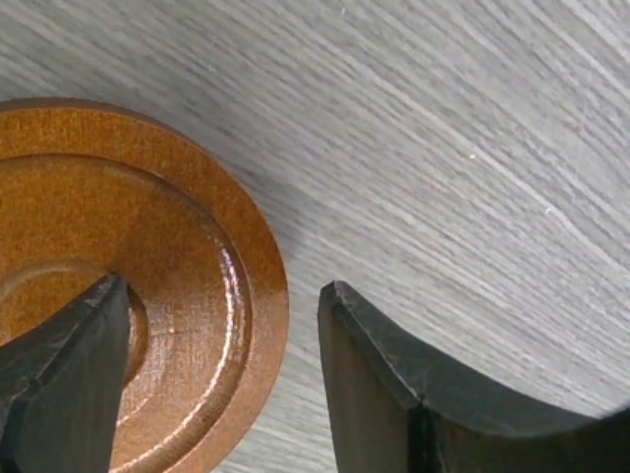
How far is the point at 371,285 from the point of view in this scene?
0.181 m

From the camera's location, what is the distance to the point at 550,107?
0.599 ft

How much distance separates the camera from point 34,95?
127mm

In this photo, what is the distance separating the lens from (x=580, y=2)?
17.4 cm

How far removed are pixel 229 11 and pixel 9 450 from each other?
102 mm

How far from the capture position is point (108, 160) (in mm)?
128

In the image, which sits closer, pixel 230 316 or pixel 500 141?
pixel 230 316

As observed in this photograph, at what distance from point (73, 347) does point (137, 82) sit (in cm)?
6.3

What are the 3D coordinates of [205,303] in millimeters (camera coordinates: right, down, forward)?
(-26, 16, 149)

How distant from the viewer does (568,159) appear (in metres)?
0.192

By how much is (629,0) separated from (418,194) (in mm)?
76

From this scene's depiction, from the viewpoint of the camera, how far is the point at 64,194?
0.128m

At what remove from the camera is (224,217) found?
0.141 meters

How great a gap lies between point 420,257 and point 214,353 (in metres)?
0.065

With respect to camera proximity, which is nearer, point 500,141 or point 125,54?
point 125,54

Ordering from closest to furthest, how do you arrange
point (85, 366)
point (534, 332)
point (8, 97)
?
1. point (85, 366)
2. point (8, 97)
3. point (534, 332)

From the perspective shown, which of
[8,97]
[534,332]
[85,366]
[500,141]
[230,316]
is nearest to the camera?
[85,366]

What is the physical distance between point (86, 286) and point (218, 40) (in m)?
0.062

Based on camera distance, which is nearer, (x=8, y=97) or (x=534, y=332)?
(x=8, y=97)

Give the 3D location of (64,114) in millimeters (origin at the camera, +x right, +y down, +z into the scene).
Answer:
(-49, -24, 121)

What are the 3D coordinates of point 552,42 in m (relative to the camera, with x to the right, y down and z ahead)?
(0.061, -0.051, 0.175)

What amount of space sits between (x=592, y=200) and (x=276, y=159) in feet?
0.337

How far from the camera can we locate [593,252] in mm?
210
